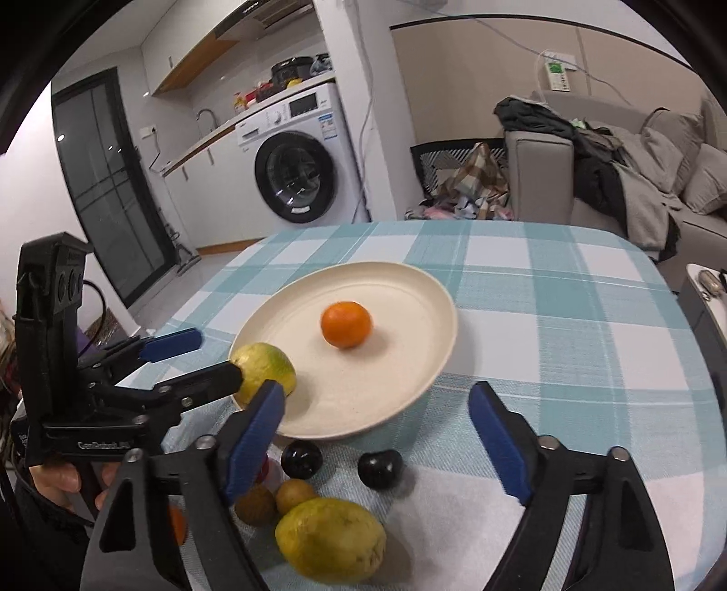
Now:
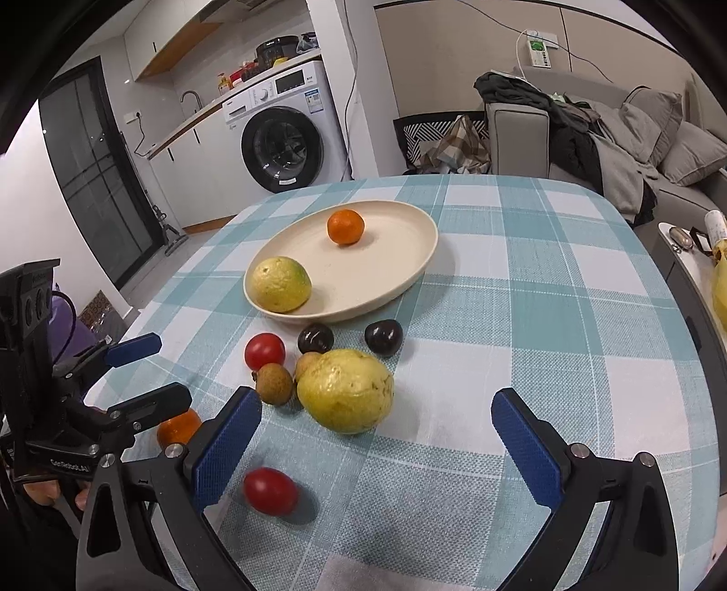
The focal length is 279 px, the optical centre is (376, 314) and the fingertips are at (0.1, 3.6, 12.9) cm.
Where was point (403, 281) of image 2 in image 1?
[409, 395]
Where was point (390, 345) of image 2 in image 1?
[387, 481]
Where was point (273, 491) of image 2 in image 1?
out of view
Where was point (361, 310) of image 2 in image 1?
[355, 432]
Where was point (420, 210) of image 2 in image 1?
[434, 280]
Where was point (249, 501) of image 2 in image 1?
out of view
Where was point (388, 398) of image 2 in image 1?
[377, 563]
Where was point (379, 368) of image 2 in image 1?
[366, 533]
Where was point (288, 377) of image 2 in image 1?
[270, 499]
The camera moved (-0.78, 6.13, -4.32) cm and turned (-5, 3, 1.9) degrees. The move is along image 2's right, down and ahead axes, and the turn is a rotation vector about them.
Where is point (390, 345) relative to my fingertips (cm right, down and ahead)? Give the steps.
In image 1: (387, 481)
Lens distortion: too large to triangulate
Estimated depth ≈ 18.5 cm
Right of the camera = (x − centre x) × depth ÷ focal length = (390 − 376) × 18.5 ÷ 279 = 0.9 cm
Down from the camera = (y − centre y) × depth ÷ focal length = (345 − 314) × 18.5 ÷ 279 = 2.1 cm
From the fingertips = (right, down, depth) − fingertips = (0.9, 2.1, 18.5) − (0.1, 3.6, 12.9) = (0.8, -1.5, 5.6) cm
If I closed now, would that point be between the fingertips? no
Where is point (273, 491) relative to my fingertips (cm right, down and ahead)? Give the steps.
In image 1: out of view, so can't triangulate
Estimated depth ≈ 11.6 cm
Right of the camera ≈ -5.3 cm
Down from the camera ≈ 9.1 cm
From the fingertips = (right, down, depth) − fingertips = (-5.3, 9.1, 11.6) − (0.1, 3.6, 12.9) = (-5.4, 5.5, -1.3) cm
If I closed now, would that point be between the fingertips? no
